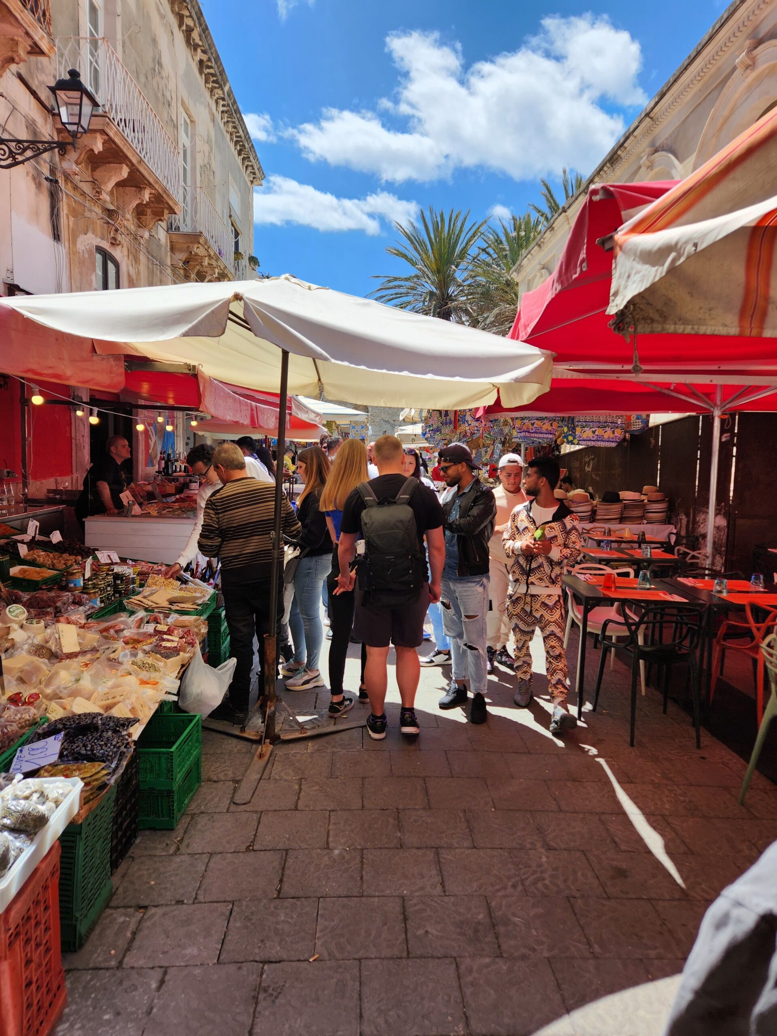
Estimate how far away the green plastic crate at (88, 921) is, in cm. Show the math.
Endpoints: (107, 879), (64, 951)
Actual size ≈ 32.8 cm
Apparent size = √((107 - 64)² + (951 - 879)²) = 84 px
Focal length ≈ 580 px
Distance from the camera = focal length · actual size / apparent size = 580 · 32.8 / 84 = 226.5 cm
